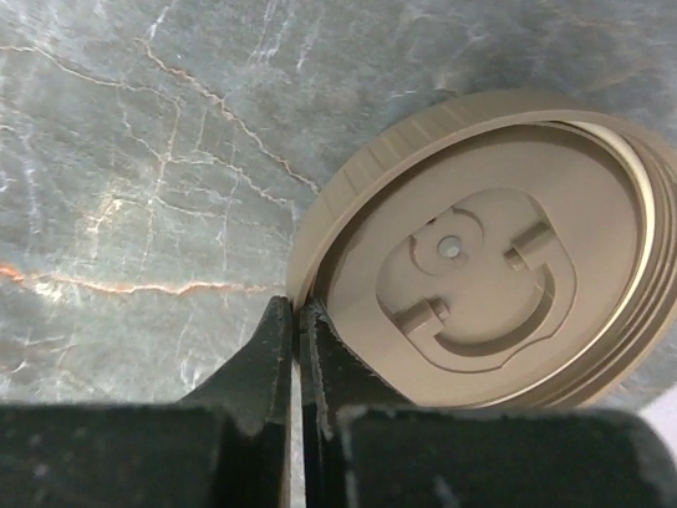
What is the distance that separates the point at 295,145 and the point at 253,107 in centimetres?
1.7

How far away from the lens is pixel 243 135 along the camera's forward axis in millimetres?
155

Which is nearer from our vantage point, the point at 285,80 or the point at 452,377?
the point at 285,80

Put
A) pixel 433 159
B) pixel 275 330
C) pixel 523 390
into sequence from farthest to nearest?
1. pixel 523 390
2. pixel 433 159
3. pixel 275 330

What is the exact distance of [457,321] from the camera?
0.172 meters

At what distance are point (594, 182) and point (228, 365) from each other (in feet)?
0.371

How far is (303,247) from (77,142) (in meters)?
0.073

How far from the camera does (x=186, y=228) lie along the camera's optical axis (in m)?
0.168

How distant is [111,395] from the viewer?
20.0 centimetres

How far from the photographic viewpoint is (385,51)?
149mm

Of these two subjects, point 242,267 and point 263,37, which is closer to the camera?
point 263,37

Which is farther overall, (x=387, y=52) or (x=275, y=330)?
(x=387, y=52)

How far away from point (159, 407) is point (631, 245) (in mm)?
166

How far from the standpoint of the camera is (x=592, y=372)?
18.6cm

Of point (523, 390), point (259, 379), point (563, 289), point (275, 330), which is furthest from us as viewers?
point (523, 390)

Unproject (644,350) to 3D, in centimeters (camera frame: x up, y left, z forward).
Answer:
(-3.1, -9.7, 17.8)

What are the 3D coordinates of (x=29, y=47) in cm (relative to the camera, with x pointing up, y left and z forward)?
(5.4, 8.1, 13.4)

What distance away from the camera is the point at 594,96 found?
16.6 cm

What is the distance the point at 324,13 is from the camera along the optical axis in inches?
5.56

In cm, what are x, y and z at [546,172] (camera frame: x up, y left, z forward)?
(2.2, -5.5, 14.6)

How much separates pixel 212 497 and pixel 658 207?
16.1 cm

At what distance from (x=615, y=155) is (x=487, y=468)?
138 millimetres

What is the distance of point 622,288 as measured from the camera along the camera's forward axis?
175 millimetres
